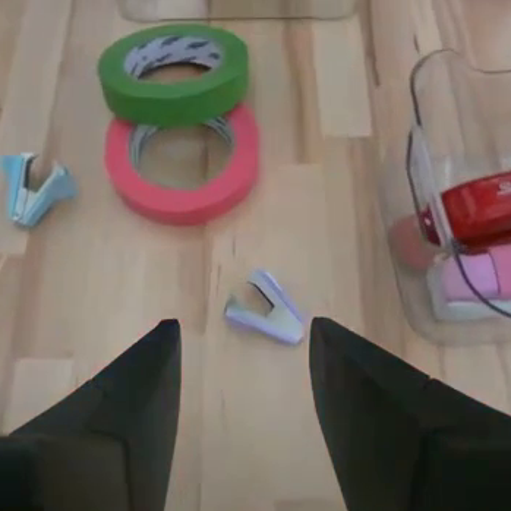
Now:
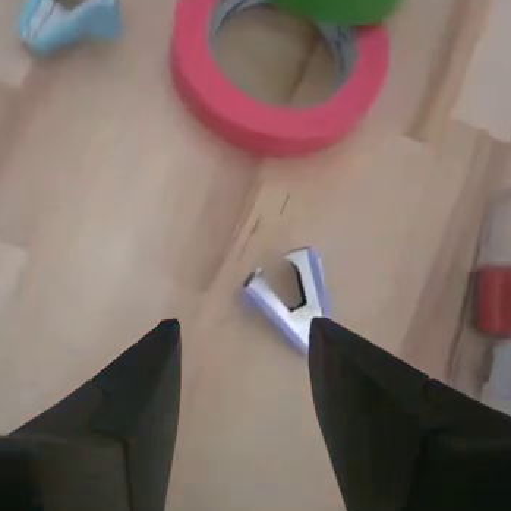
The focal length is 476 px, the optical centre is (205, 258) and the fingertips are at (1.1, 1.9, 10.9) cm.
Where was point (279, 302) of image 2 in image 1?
[255, 314]
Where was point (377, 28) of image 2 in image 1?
[240, 107]
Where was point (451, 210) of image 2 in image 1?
[352, 199]
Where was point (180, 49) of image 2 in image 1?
[118, 181]
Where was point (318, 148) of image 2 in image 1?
[239, 199]
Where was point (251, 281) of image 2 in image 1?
[227, 308]
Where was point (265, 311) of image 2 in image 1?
[248, 324]
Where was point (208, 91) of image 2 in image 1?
[147, 199]
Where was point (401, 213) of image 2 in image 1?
[317, 216]
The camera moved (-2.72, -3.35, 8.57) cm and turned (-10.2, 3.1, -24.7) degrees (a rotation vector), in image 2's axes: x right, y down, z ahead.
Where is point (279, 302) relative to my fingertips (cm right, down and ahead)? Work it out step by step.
Same point in image 1: (255, 314)
Lens distortion: small
Without the rotation = (255, 314) rotated by (10.2, -3.1, 24.7) degrees = (220, 242)
Shift in y = 242 − 302 = -60 px
Pixels from centre = 242 − 258 = -16 px
Depth = (focal length × move down − pixels from centre × move ahead) / shift = (476 × (-3.35) − (-16) × 8.57) / (-60) = (-1594.6 − (-137.12)) / (-60) = -1457.48 / (-60) = 24.3 cm
Right of the camera = (x − centre x) × depth / focal length = (279 − 205) × 24.3 / 476 = 3.8 cm
Down from the camera = (y − centre y) × depth / focal length = (302 − 258) × 24.3 / 476 = 2.2 cm
From the fingertips = (right, down, depth) − fingertips = (3.8, 2.2, 24.3) − (1.1, 1.9, 10.9) = (2.7, 0.3, 13.4) cm
Between the fingers? no
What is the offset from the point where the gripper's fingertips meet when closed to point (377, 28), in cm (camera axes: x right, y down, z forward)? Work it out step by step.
Same point in image 1: (240, 107)
Lens distortion: small
Without the rotation = (240, 107) rotated by (10.2, -3.1, 24.7) degrees = (299, 37)
Shift in x = 299 − 377 = -78 px
Pixels from centre = 299 − 205 = 94 px
Depth = (focal length × move right − pixels from centre × move ahead) / shift = (476 × (-2.72) − 94 × 8.57) / (-78) = (-1294.72 − 805.58) / (-78) = -2100.3 / (-78) = 26.9 cm
Right of the camera = (x − centre x) × depth / focal length = (377 − 205) × 26.9 / 476 = 9.7 cm
Down from the camera = (y − centre y) × depth / focal length = (28 − 258) × 26.9 / 476 = -13.0 cm
From the fingertips = (right, down, depth) − fingertips = (9.7, -13.0, 26.9) − (1.1, 1.9, 10.9) = (8.6, -14.9, 16.0) cm
Between the fingers? no
